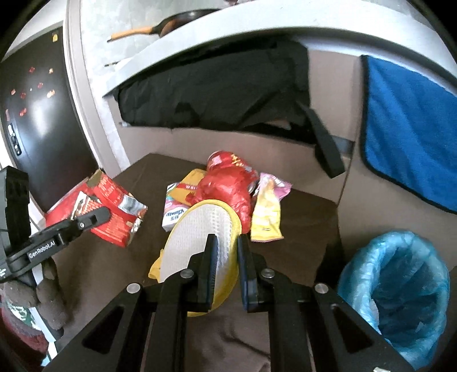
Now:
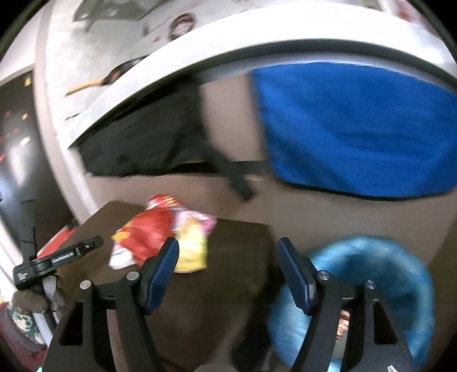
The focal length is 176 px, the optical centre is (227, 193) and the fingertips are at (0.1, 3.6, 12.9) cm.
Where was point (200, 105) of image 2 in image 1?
[307, 67]
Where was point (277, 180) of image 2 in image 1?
[360, 162]
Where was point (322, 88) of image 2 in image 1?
[420, 97]
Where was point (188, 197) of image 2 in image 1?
[258, 159]
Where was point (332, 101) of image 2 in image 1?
[426, 111]
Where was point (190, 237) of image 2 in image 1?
[266, 203]
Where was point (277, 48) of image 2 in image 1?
[390, 47]
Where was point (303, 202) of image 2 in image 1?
[375, 189]
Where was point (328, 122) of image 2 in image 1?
[418, 128]
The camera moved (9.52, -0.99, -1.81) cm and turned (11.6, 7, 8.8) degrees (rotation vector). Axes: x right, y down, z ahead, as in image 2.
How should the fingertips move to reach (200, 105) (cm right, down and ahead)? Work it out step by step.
Same point in image 1: (307, 67)
Lens distortion: too large to triangulate
Estimated depth ≈ 23.4 cm
Right of the camera ≈ -4.0 cm
Down from the camera ≈ -13.0 cm
From the fingertips = (right, down, depth) - fingertips = (-4.0, -13.0, 23.4) - (0.1, 3.6, 12.9) = (-4.1, -16.6, 10.5) cm
Is that point where the fingertips would close? no
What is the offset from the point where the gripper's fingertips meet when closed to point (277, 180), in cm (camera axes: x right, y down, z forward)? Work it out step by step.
Same point in image 1: (360, 162)
Lens distortion: too large to triangulate
Estimated depth ≈ 25.3 cm
Right of the camera ≈ 7.4 cm
Down from the camera ≈ -1.9 cm
From the fingertips = (right, down, depth) - fingertips = (7.4, -1.9, 25.3) - (0.1, 3.6, 12.9) = (7.3, -5.5, 12.4) cm
Is that point where the fingertips would close? no
